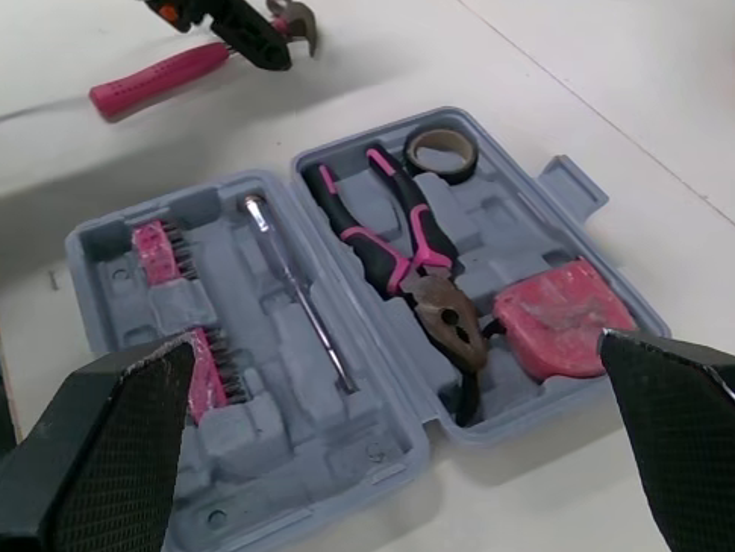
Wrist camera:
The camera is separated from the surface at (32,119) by 41.0 centimetres.
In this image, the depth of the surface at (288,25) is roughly 44.7 centimetres.
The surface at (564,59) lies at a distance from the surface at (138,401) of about 43.8 centimetres.
